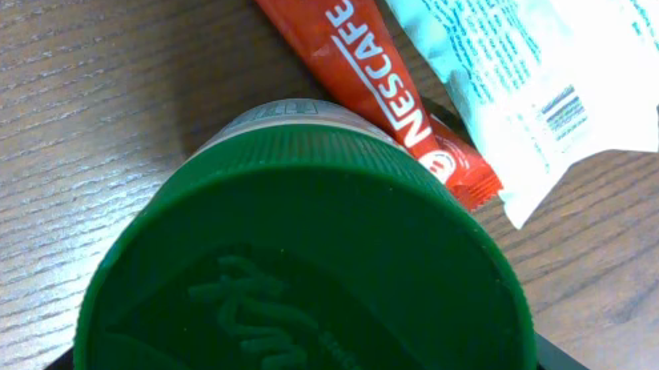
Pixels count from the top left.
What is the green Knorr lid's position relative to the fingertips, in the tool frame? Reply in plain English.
0.1 in right, 1.2 in up and 0.8 in back in the gripper frame.
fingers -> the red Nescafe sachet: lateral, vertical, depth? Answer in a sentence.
It needs 0.8 in right, 2.0 in up and 2.2 in forward.
